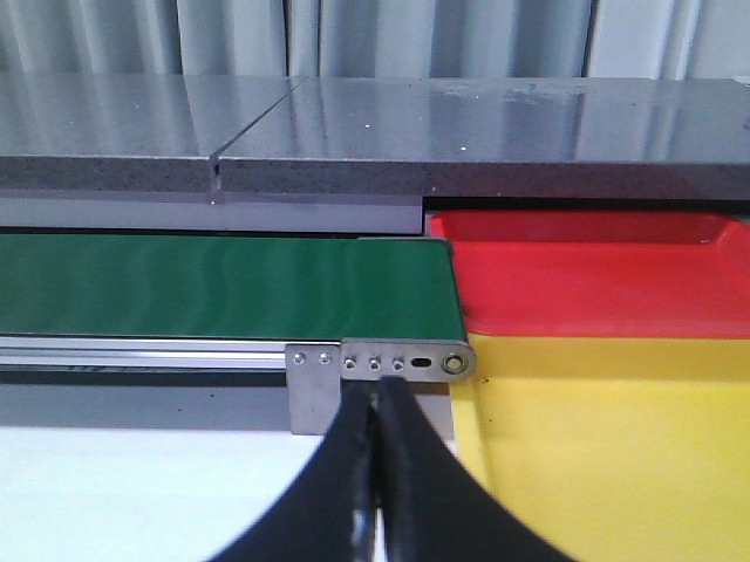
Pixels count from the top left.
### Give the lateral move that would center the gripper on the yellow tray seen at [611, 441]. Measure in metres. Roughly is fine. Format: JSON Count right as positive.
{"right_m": 0.14}

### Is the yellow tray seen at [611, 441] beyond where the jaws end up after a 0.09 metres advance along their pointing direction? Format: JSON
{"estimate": true}

